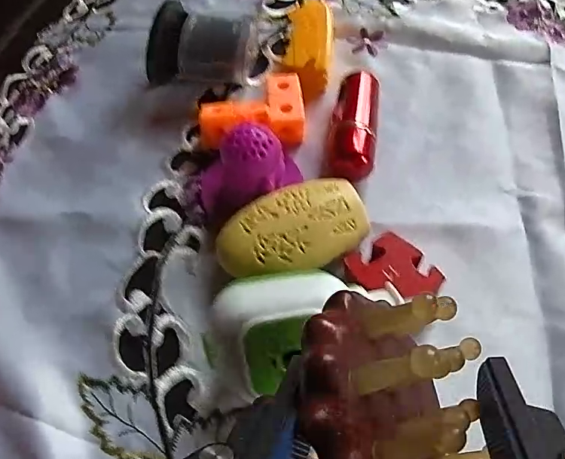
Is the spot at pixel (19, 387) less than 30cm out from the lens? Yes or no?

yes

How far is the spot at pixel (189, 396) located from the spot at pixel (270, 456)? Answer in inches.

5.3in

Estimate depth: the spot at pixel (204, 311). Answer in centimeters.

22.5cm

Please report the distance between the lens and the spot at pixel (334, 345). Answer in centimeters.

9.9cm

